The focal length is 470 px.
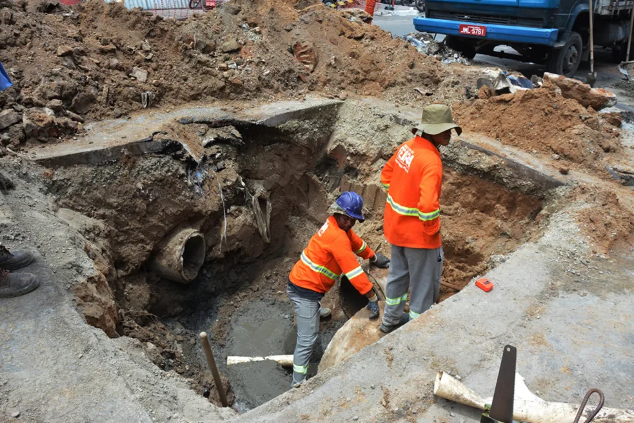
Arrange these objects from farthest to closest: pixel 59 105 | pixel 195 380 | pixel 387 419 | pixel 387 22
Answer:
1. pixel 387 22
2. pixel 59 105
3. pixel 195 380
4. pixel 387 419

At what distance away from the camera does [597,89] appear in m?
6.68

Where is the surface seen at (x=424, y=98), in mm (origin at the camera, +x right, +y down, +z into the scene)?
(1588, -1661, 7004)

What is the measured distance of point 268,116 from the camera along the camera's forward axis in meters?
6.26

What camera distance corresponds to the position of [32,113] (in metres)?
5.25

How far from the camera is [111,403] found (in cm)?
258

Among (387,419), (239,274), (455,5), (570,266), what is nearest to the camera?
(387,419)

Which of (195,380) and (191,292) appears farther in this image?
(191,292)

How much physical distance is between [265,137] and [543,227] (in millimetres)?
3616

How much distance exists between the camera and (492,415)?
231 cm

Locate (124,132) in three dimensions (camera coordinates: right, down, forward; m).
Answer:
(-2.26, -0.93, 5.56)

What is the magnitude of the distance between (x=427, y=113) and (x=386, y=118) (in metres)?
2.94

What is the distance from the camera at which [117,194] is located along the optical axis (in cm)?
525

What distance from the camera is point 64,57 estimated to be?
5.92 metres

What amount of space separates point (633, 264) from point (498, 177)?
5.72 ft

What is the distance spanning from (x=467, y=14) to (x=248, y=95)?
4646 millimetres

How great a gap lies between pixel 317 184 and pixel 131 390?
15.1ft

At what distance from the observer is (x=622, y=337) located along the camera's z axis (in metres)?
3.18

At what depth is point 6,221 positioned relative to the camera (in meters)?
3.89

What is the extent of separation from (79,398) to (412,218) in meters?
2.48

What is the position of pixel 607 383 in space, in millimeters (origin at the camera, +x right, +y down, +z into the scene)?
(1714, 1019, 2828)

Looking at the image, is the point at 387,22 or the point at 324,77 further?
the point at 387,22

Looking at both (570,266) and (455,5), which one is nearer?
(570,266)
